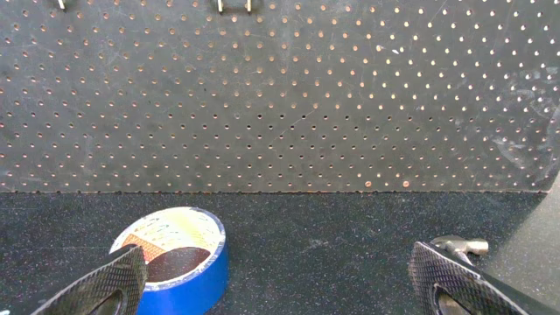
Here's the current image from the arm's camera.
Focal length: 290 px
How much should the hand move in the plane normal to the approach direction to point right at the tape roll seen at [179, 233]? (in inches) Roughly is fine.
left by 4, down by 5
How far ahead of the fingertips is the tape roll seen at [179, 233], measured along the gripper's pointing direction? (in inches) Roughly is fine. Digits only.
6
